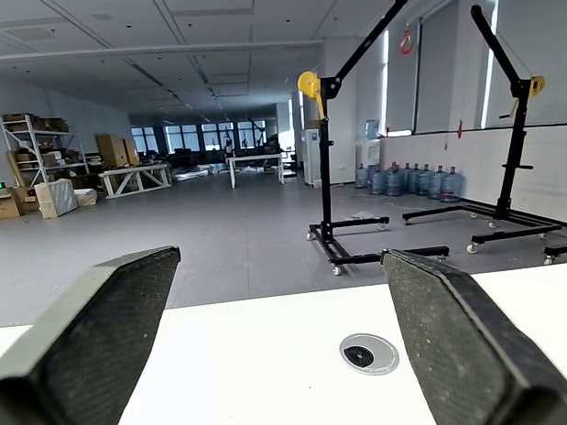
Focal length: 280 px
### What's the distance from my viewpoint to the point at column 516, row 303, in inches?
Approx. 13.5 in

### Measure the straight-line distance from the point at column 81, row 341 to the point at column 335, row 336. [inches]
Approx. 11.9 in

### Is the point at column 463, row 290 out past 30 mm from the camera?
Yes

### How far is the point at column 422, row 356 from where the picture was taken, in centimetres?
Approx. 6.9 cm

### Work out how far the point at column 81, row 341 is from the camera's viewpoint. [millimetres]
Approx. 52 mm

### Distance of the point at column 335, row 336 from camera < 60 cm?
Yes

